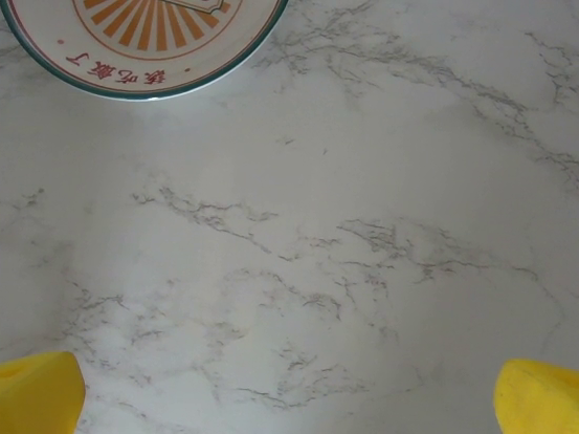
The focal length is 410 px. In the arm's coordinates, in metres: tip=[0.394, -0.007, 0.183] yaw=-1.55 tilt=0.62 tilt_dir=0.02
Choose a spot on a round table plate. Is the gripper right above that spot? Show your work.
Round table plate: pixel (145, 42)
Going straight down, the gripper lands at: (290, 324)
Offset right in the picture ≈ -0.100 m
Offset up in the picture ≈ 0.189 m
Picture right, in the arm's axes = (cos(yaw), sin(yaw)) = (cos(-1.55), sin(-1.55)) = (0.021, -1.000)
Picture up, in the arm's axes = (-sin(yaw), cos(yaw)) = (1.000, 0.021)
Move = offset right × picture right + offset up × picture up = -0.100 × (0.021, -1.000) + 0.189 × (1.000, 0.021) = (0.187, 0.104) m
New position = tip + move = (0.394, -0.007) + (0.187, 0.104) = (0.581, 0.097) m
Distance to move = √(0.187² + 0.104²) = 0.214 m
Lined up (within 0.02 m)? 0.214 ≥ 0.02, so no
